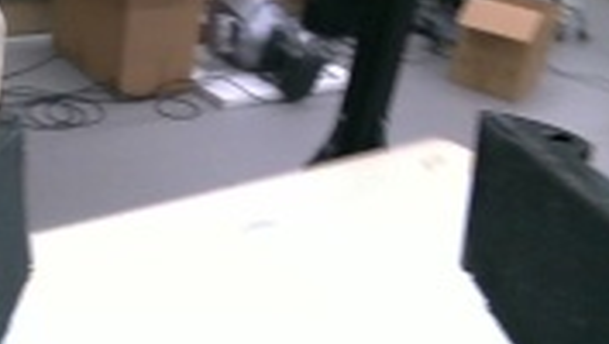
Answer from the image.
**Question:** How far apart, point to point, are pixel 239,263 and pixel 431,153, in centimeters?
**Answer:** 32.4 centimeters

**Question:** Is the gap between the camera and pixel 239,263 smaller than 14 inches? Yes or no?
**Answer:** no

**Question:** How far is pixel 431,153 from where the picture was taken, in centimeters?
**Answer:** 80.3 centimeters

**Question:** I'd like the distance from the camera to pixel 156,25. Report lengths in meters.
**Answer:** 2.320 meters

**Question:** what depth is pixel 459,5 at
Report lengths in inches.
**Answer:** 156.2 inches

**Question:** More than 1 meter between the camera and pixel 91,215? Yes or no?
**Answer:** yes

